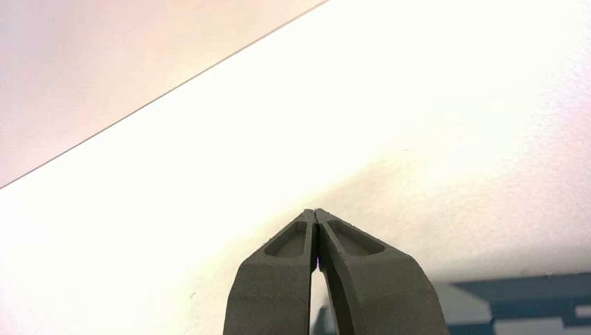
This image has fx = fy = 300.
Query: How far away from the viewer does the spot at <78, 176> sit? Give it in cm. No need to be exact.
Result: 35 centimetres
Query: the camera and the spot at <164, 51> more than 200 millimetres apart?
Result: Yes
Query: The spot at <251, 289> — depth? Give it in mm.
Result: 72 millimetres
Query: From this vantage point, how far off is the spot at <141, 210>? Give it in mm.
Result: 331 millimetres
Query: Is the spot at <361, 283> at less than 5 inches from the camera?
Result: Yes
